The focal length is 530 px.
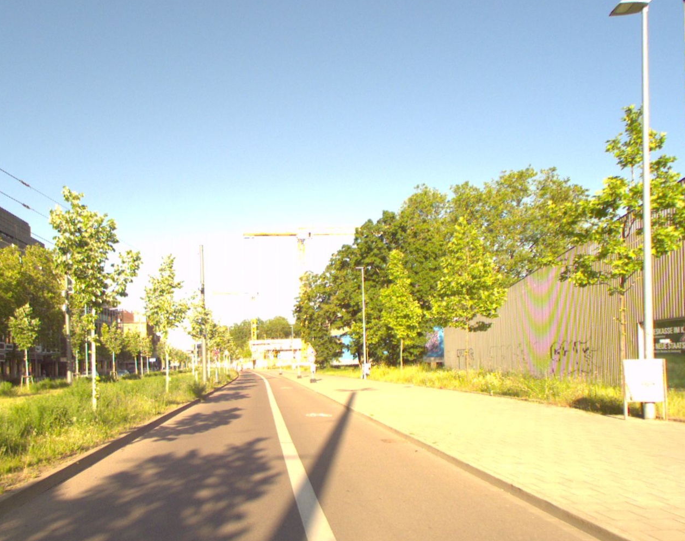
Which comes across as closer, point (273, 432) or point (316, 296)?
point (273, 432)

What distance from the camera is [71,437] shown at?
28.2 ft

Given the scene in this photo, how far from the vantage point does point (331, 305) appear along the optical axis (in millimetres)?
65688

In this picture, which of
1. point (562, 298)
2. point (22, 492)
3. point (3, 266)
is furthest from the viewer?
point (3, 266)

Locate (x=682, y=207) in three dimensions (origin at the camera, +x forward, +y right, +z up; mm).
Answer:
(15293, 7704, 1264)

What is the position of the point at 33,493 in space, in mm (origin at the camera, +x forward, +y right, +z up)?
(5187, -3546, -2502)

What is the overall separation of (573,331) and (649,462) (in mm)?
23176

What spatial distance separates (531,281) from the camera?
114 feet

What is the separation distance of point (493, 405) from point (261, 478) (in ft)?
35.8

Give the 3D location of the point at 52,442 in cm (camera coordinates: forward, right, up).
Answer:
(785, -492, -282)

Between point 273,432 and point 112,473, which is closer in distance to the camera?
point 112,473

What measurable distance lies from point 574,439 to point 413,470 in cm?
354

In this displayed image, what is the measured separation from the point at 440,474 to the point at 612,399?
8156 millimetres

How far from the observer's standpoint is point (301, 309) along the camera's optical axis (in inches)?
2922

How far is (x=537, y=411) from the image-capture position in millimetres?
14403

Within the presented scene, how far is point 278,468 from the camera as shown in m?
7.52

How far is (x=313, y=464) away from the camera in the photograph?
7832 millimetres

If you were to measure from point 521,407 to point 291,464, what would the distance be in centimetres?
937

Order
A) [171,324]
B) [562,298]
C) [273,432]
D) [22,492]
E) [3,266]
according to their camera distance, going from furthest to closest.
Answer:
[3,266] → [562,298] → [171,324] → [273,432] → [22,492]

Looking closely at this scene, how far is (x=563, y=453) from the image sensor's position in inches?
335

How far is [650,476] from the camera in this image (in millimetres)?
6966

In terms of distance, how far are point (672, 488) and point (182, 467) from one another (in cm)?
587

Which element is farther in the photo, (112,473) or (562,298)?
(562,298)
